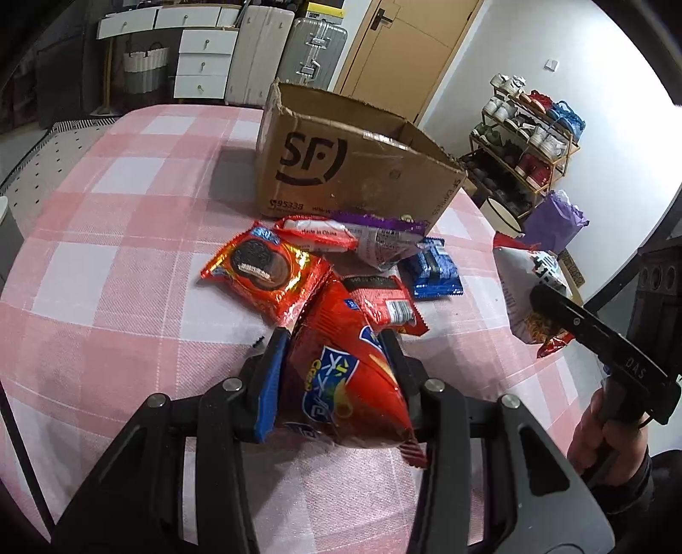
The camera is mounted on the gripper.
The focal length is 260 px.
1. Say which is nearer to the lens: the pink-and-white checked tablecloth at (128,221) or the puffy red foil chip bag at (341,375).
The puffy red foil chip bag
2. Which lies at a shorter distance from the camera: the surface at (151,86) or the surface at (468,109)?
The surface at (151,86)
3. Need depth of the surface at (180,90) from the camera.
47.5 inches
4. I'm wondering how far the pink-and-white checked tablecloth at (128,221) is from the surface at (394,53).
102.4 inches
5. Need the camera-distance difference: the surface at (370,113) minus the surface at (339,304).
8.2 inches
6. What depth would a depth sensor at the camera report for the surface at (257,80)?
52.2 inches
